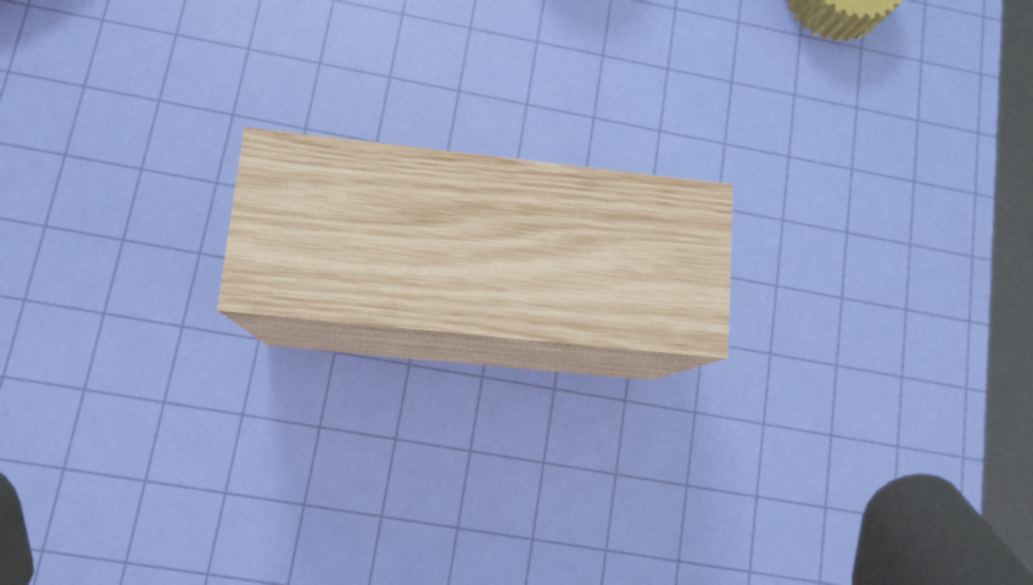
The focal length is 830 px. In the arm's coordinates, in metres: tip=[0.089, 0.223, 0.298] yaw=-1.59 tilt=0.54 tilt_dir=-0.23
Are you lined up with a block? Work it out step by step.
Block: pixel (475, 258)
Spot straight below the gripper: (421, 478)
Offset right in the picture ≈ 0.012 m
Offset up in the picture ≈ 0.066 m
Picture right, in the arm's axes = (cos(yaw), sin(yaw)) = (cos(-1.59), sin(-1.59)) = (-0.019, -1.000)
Picture up, in the arm's axes = (-sin(yaw), cos(yaw)) = (1.000, -0.019)
Move = offset right × picture right + offset up × picture up = 0.012 × (-0.019, -1.000) + 0.066 × (1.000, -0.019) = (0.066, -0.013) m
New position = tip + move = (0.089, 0.223) + (0.066, -0.013) = (0.155, 0.210) m
Length of the move = √(0.066² + (-0.013)²) = 0.067 m
Lined up (within 0.02 m)? 0.067 ≥ 0.02, so no
